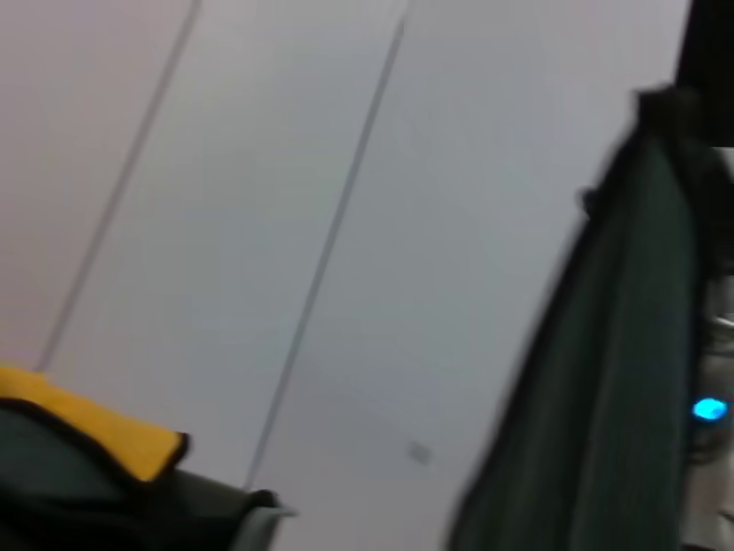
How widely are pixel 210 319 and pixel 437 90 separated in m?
0.47

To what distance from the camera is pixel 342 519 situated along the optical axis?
33.18 inches

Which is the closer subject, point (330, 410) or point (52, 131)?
point (52, 131)

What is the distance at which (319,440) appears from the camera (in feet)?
2.85

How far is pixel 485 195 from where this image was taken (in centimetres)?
92.6

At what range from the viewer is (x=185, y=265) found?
66.2 centimetres

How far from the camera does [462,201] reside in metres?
0.93

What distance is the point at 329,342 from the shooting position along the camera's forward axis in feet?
2.95

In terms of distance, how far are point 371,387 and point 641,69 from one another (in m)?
0.56

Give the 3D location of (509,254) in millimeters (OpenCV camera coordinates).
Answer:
(194, -31, 903)

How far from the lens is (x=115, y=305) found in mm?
587

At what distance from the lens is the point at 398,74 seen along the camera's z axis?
98.1 cm

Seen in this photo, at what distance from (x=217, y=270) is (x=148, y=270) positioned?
102 millimetres

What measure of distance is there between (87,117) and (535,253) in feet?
1.90

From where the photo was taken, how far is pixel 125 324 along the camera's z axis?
603mm

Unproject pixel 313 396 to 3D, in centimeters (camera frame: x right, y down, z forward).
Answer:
(-5.8, 14.9, 88.3)

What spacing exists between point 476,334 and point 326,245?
22.5 cm

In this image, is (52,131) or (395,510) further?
(395,510)

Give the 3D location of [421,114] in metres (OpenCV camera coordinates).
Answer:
(0.086, -0.227, 0.965)

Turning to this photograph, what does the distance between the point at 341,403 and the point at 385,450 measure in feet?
0.26

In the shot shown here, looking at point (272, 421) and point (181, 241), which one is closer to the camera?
point (181, 241)
